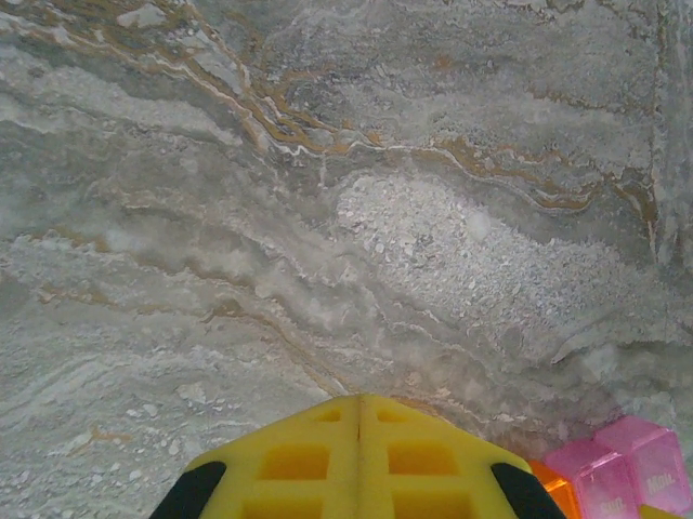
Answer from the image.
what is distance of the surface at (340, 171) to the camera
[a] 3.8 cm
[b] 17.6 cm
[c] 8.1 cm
b
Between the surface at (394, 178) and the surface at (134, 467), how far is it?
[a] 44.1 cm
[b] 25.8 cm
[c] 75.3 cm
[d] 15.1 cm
d
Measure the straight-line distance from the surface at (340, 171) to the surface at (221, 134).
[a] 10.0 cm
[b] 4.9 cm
b
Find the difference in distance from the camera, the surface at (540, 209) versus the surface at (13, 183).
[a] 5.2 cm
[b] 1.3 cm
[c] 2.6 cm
a
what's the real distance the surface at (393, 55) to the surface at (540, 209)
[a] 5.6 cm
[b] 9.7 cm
b
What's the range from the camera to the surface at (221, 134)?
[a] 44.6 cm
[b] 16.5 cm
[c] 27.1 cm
b
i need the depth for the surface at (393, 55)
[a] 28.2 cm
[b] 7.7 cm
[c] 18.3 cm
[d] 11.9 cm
c
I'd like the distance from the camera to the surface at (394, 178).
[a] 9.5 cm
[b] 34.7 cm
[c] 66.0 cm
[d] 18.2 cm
d
